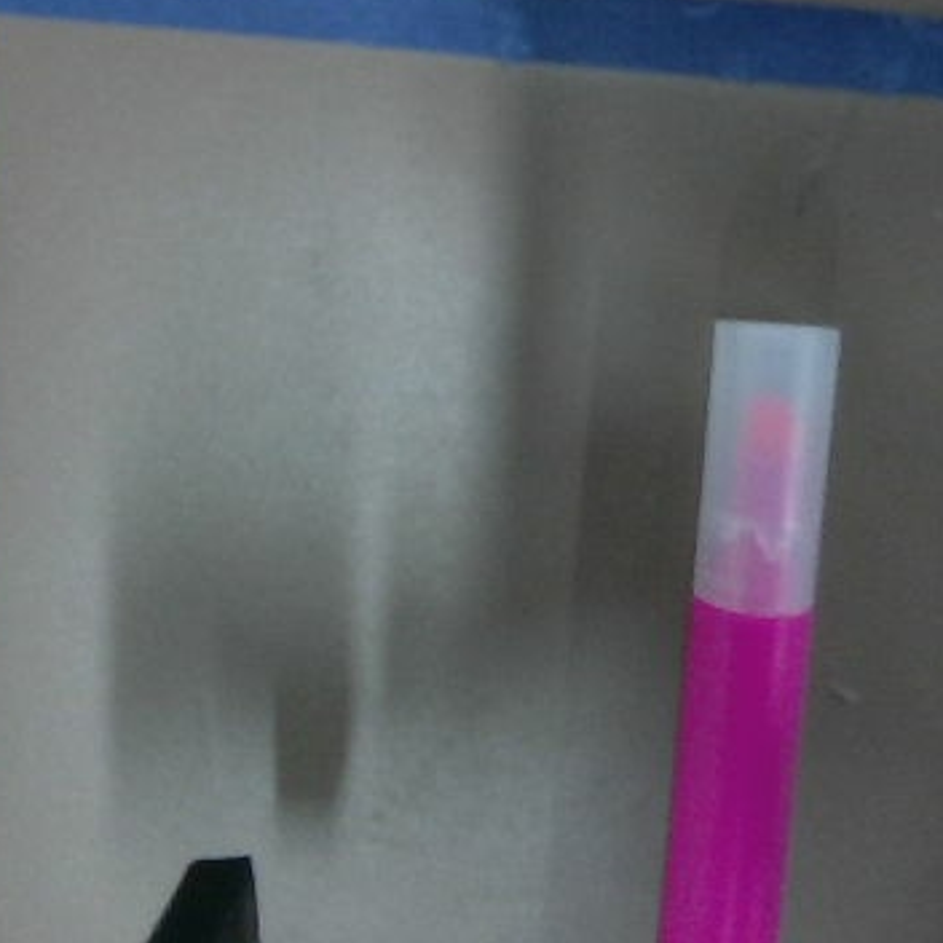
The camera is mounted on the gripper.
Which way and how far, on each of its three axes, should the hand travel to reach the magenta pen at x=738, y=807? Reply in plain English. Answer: Travel 1.4 centimetres right, 0.9 centimetres up and 0.2 centimetres forward.
